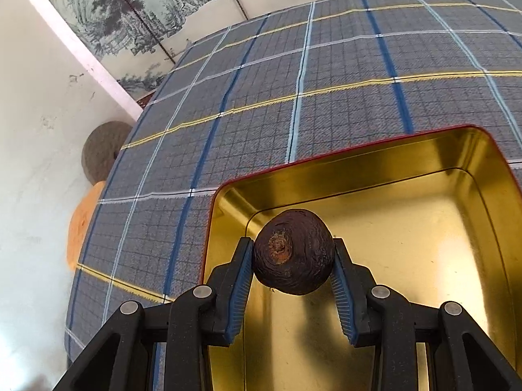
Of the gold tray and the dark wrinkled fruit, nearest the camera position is the dark wrinkled fruit.
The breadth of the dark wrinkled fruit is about 0.034 metres.
